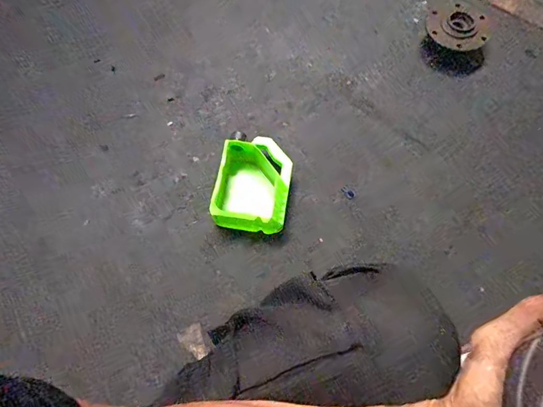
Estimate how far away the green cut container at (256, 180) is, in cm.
85.7
